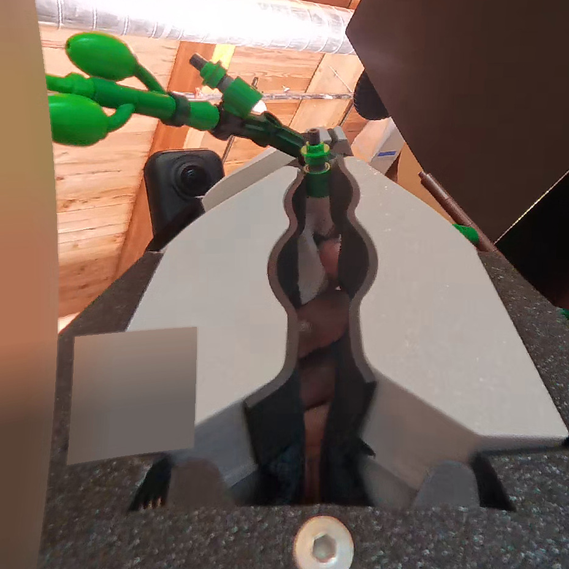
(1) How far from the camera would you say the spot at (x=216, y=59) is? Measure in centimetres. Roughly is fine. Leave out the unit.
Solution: 279
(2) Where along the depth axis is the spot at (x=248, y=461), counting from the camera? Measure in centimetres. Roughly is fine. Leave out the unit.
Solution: 8
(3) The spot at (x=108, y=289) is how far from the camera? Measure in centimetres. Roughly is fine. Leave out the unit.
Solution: 9
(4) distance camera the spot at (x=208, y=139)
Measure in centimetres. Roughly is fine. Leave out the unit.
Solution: 387
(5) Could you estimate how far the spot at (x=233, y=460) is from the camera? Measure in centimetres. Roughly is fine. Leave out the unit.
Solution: 8
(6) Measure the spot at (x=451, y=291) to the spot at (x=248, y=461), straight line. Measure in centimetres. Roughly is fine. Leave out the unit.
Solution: 4
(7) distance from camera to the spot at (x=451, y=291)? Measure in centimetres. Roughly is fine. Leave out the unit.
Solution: 8
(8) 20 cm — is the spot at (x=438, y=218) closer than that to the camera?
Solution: yes
